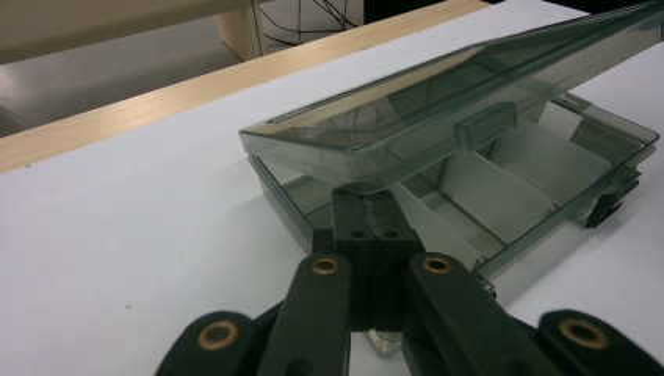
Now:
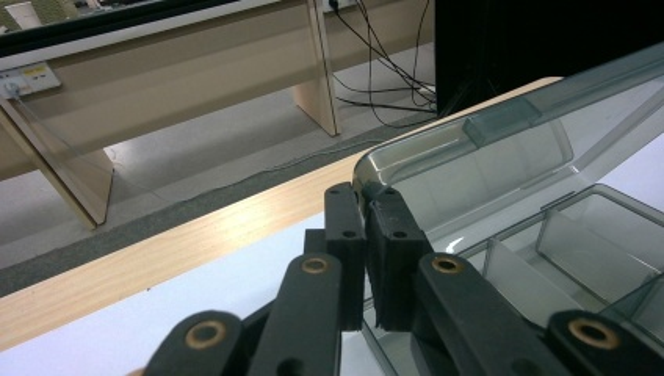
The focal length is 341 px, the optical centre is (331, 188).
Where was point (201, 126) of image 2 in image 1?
[109, 58]
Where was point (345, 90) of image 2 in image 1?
[273, 27]
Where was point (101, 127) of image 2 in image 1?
out of view
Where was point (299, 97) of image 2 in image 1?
[224, 32]
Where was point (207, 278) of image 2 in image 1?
[100, 153]
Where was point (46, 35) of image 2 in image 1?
out of view
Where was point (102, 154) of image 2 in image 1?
out of view
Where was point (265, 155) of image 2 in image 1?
hidden
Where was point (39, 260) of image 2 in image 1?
out of view
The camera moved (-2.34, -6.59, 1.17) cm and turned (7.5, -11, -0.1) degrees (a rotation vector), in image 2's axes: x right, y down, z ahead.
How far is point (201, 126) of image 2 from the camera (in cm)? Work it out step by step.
Match in image 1: (109, 58)
Lens distortion: small
Without the rotation = (109, 58) rotated by (-7.5, 11, 0.1) degrees = (199, 116)
Parallax in y = 116 - 126 = -10 px
Pixels from centre = 116 - 188 = -72 px
Depth = (focal length * move down - pixels from centre * move ahead) / parallax = (341 * (-6.59) - (-72) * 1.17) / (-10) = (-2247.19 - (-84.24)) / (-10) = -2162.95 / (-10) = 216.3 cm
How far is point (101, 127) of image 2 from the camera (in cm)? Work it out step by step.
Match in image 1: out of view, so can't triangulate
Depth ≈ 130.4 cm
